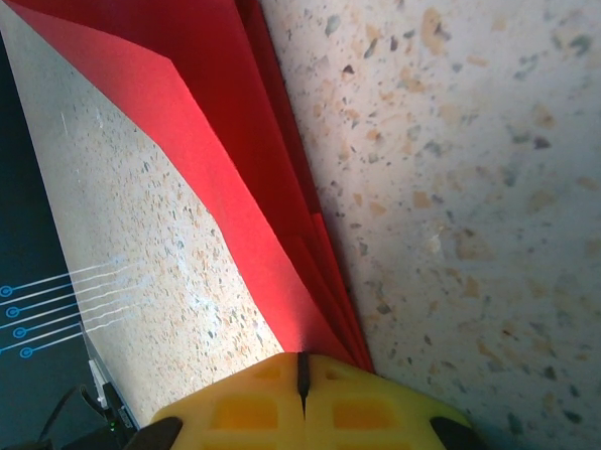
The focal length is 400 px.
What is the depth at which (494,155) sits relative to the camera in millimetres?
50

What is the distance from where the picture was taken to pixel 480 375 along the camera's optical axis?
0.059 meters

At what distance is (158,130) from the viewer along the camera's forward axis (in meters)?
0.111

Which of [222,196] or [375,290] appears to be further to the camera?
[222,196]

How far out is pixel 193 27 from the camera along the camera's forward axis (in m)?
0.079

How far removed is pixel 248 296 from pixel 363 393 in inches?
2.15

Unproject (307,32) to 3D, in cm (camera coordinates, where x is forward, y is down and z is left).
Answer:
(7.1, -3.5, -0.1)

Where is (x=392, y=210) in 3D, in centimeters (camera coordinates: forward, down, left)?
(6.5, -0.2, -1.5)

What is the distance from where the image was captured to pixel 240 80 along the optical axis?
7.7 centimetres

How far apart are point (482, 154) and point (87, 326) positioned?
0.676 m

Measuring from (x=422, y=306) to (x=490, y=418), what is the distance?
19mm

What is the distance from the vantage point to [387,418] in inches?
2.61

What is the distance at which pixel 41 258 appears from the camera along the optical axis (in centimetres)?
64.0

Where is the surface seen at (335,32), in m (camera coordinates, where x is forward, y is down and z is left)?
(0.066, -0.032, -0.006)

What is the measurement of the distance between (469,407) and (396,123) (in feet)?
0.153

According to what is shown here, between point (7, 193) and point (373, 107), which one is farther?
point (7, 193)

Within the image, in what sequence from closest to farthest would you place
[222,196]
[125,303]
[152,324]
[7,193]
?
[222,196] → [152,324] → [125,303] → [7,193]

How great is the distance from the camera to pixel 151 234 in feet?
0.605

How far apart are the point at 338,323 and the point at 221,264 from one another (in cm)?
5.9

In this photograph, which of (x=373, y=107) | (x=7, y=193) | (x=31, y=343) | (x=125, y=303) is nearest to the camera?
(x=373, y=107)

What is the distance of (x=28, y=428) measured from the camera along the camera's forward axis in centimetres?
66.1
